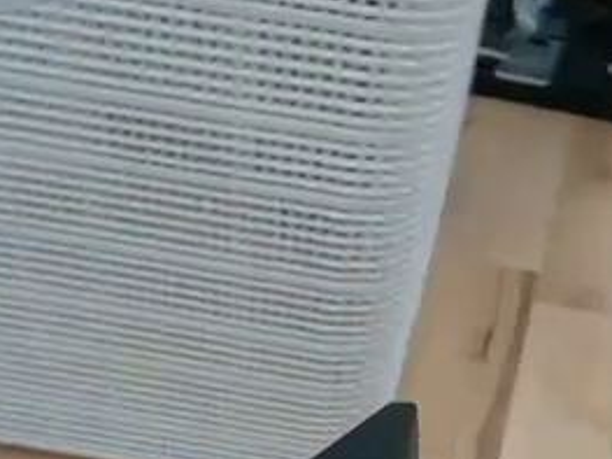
Input: Pick the farther one: the point at (217, 413) or the point at (466, 185). Format: JSON
Output: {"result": "point at (466, 185)"}
Input: Which lies at a shorter distance from the camera: the point at (578, 457) or the point at (180, 348)? Format: JSON
Output: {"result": "point at (180, 348)"}
Input: Is it the case that the point at (24, 311) lies farther from the camera than the point at (608, 227)? Format: JSON
Output: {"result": false}
